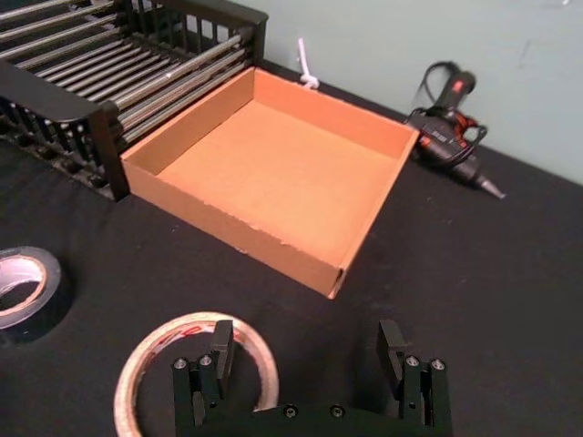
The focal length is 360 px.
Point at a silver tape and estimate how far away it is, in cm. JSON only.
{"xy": [29, 318], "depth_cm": 21.1}
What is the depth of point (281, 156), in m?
0.367
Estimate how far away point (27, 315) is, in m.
0.211
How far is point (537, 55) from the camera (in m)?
0.356
